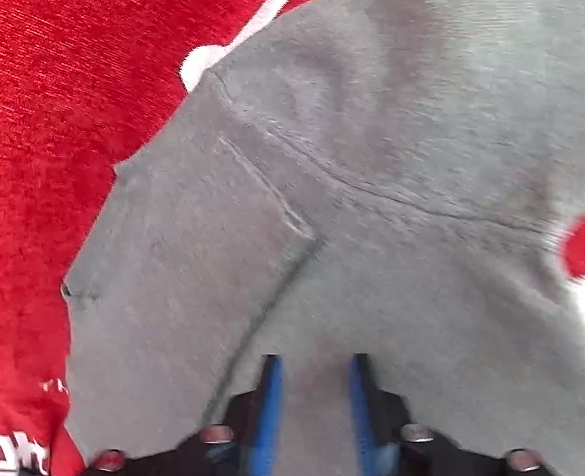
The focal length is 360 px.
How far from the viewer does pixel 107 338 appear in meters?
0.248

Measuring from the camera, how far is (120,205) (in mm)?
243

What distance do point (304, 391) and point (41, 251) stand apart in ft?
0.842

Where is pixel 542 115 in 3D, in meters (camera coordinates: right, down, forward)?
(0.083, -0.045, 0.095)

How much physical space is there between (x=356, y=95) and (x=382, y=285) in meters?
0.076

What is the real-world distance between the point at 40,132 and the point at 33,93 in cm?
3.1

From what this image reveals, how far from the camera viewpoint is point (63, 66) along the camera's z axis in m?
0.178

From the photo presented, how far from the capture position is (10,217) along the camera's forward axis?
0.713 feet

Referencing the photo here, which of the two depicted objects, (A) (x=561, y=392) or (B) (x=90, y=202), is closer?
(A) (x=561, y=392)

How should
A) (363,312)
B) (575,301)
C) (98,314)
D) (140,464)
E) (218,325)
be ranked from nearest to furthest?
(140,464) → (575,301) → (363,312) → (218,325) → (98,314)

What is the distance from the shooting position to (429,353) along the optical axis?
0.403 feet

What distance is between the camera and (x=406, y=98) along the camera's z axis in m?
0.118

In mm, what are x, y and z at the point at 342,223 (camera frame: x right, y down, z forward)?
(21, -6, 151)

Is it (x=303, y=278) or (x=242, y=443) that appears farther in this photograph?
(x=303, y=278)

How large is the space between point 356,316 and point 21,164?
9.66 inches

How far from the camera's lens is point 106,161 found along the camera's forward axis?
24.9 centimetres

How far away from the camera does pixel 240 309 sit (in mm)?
177

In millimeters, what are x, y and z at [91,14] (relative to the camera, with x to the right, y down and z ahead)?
(-126, -143, 166)

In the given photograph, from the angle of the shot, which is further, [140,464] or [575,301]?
[575,301]

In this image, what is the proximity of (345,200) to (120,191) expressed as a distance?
0.179m

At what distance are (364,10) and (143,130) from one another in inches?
7.26

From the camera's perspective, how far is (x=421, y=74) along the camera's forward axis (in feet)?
0.379

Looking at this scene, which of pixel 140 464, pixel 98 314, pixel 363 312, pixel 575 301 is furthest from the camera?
pixel 98 314
